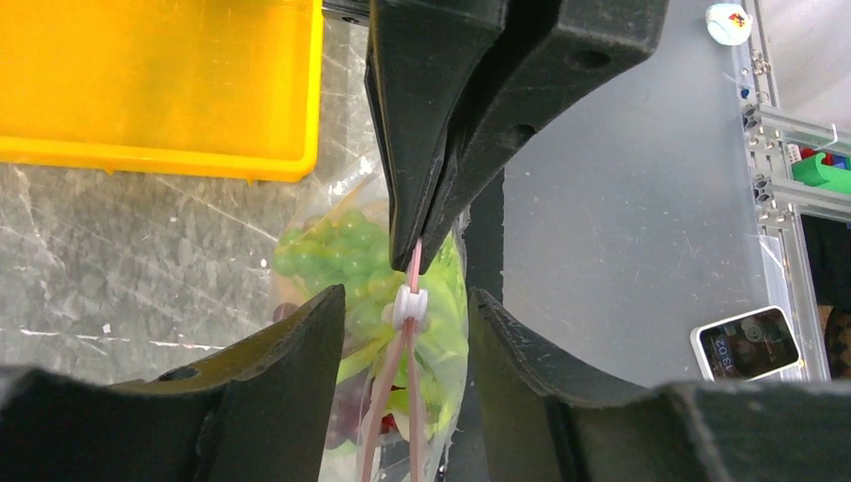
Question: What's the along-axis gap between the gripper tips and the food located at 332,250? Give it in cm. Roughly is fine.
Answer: Approximately 7 centimeters.

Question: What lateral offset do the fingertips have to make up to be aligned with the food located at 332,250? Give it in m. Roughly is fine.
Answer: 0.05 meters left to line up with the food located at 332,250.

